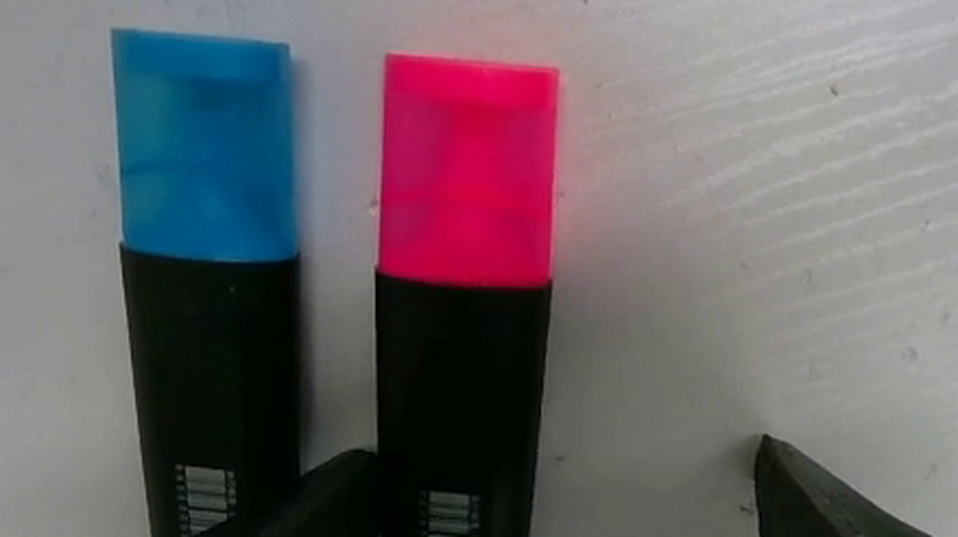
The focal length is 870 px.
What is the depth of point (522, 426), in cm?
13.6
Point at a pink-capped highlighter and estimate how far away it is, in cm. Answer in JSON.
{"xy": [463, 455], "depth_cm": 13.5}
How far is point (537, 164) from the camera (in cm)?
12.5
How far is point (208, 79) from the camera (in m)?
0.12
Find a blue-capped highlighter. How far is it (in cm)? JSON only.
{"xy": [206, 348], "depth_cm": 13.1}
